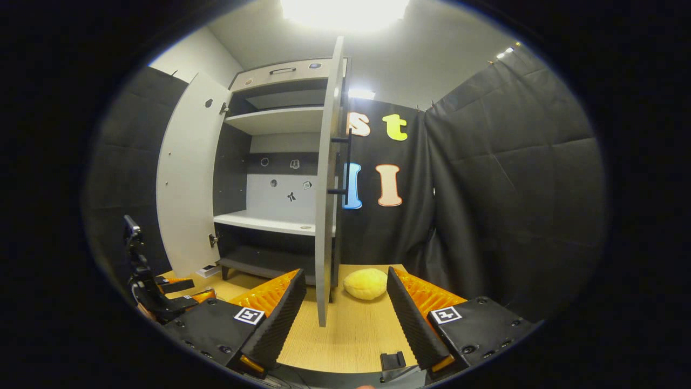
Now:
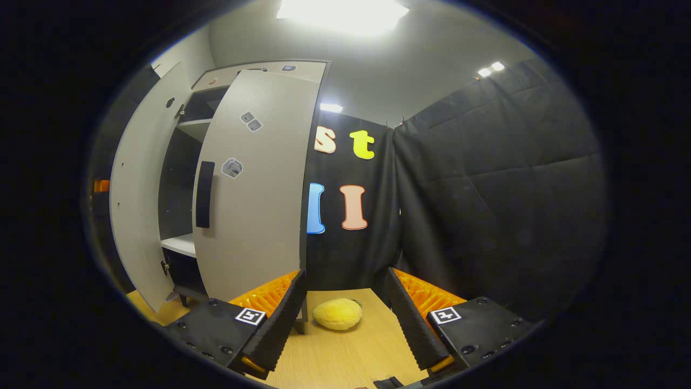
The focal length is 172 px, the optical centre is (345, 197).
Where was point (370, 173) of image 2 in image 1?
[404, 153]
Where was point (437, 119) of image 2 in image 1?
[461, 100]
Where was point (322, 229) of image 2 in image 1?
[359, 204]
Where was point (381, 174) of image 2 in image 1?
[415, 154]
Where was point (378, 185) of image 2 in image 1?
[413, 164]
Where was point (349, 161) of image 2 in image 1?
[384, 143]
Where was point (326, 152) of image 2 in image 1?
[361, 135]
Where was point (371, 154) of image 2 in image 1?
[404, 136]
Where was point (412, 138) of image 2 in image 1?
[442, 119]
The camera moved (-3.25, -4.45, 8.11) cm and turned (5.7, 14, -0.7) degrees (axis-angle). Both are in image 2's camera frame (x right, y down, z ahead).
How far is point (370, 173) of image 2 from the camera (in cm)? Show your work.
Same point in image 1: (404, 153)
Lens distortion: too large to triangulate
Depth by eye ≈ 108.3 cm
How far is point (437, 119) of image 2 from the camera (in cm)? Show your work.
Same point in image 1: (461, 100)
Lens distortion: too large to triangulate
Depth by eye ≈ 79.7 cm
